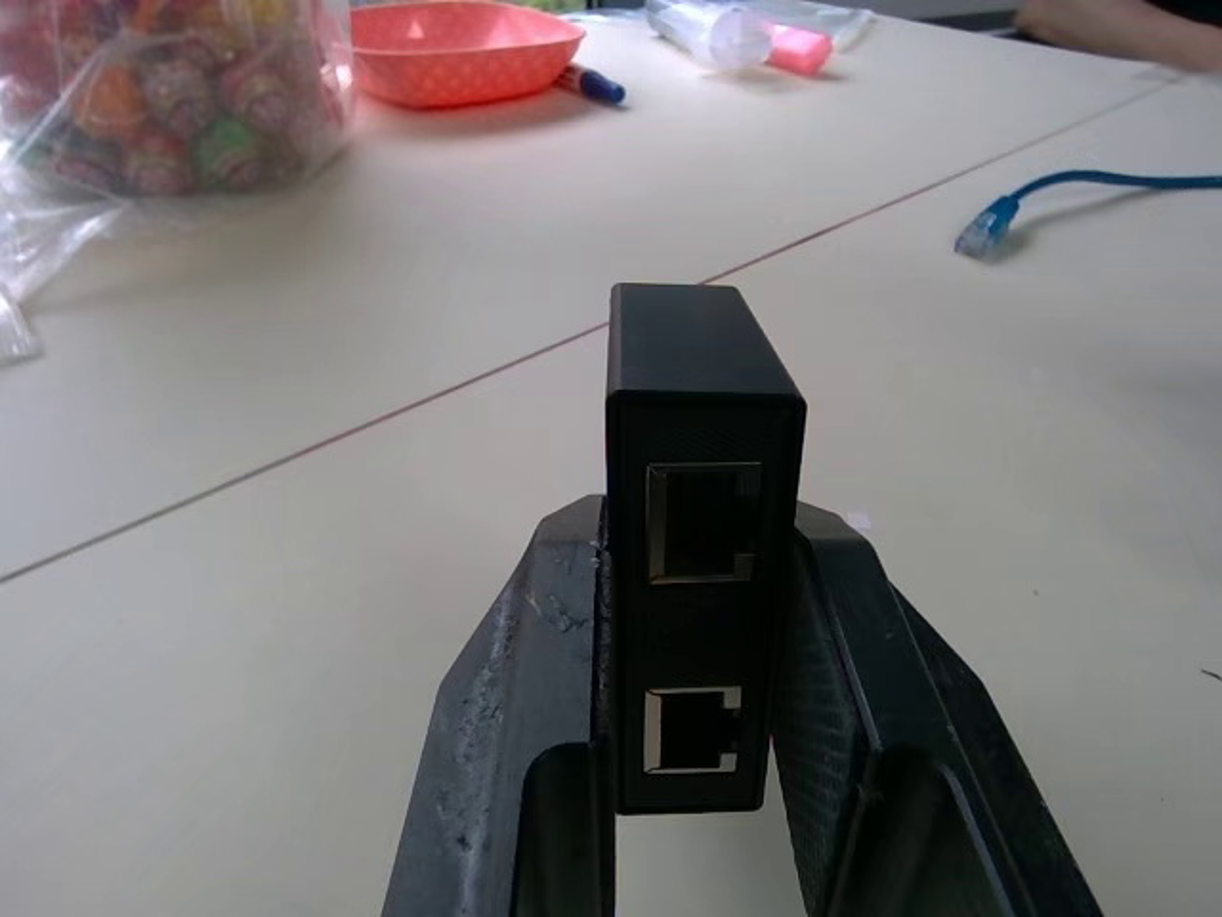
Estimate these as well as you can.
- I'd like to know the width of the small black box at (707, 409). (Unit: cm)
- around 1.8 centimetres
